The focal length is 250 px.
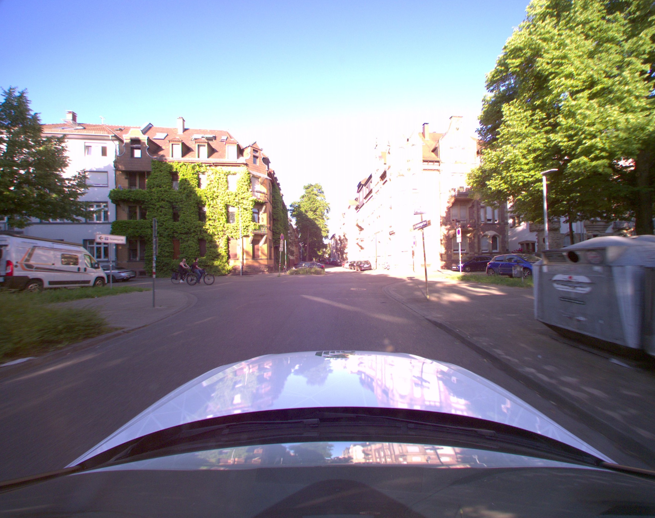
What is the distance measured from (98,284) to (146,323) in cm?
972

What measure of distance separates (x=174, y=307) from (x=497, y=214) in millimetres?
33410

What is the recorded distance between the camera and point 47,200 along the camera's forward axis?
54.3ft

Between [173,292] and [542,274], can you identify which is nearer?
[542,274]

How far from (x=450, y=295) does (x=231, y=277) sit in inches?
811

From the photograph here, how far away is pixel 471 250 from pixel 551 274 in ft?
90.1

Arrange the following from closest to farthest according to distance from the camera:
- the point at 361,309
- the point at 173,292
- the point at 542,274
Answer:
the point at 542,274
the point at 361,309
the point at 173,292

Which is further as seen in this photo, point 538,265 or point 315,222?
point 315,222

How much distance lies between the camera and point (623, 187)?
36.8ft

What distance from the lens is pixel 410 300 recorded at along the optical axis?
8.72 meters

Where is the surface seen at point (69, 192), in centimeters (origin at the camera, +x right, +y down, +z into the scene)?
(-1538, -378, 1437)

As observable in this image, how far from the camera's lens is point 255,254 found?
86.8 ft

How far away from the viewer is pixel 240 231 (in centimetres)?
2510

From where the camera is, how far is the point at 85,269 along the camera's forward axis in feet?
42.7

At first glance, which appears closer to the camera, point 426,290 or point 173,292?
point 426,290

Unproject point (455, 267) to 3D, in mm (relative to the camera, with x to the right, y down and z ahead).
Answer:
(12698, 1003, 25221)

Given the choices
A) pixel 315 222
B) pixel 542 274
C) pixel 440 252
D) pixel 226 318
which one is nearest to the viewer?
pixel 542 274

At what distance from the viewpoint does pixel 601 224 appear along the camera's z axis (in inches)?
1193

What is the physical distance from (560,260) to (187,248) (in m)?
27.0

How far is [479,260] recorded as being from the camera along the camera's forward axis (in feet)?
81.8

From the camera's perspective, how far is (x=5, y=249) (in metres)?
9.67

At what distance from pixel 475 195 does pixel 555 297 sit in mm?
16019

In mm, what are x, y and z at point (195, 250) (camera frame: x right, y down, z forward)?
(-13619, -675, 24493)
